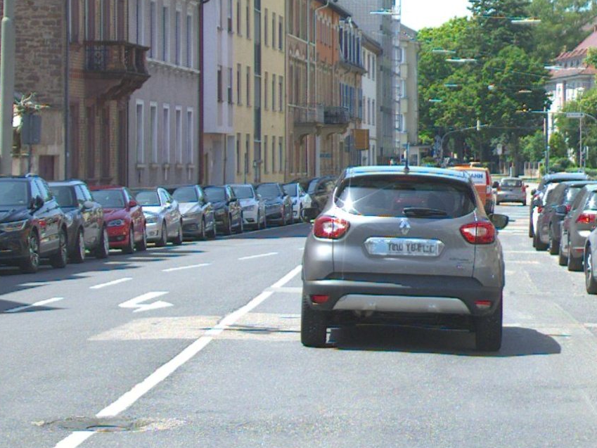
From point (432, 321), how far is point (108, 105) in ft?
157

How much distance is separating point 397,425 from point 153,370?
391 centimetres

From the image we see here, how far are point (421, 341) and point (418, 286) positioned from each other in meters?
1.23

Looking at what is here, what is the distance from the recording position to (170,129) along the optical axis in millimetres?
76604

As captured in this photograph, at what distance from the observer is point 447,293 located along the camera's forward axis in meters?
19.8

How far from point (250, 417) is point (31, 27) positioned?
42.9m

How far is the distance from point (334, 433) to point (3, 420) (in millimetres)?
2083

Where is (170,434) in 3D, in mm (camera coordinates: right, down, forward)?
(-724, 1186, 13704)

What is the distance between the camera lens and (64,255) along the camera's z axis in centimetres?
3899

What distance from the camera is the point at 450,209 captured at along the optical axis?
19.9 m

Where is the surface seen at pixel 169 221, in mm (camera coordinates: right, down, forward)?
(-2946, -69, 55293)

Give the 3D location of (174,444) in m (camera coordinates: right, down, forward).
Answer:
(-0.68, 1.20, 13.24)

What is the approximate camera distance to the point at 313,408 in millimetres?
15200

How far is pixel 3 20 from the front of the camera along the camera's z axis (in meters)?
64.3

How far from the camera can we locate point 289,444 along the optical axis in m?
13.3

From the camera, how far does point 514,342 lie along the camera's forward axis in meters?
20.4

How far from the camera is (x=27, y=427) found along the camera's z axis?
13.9 meters
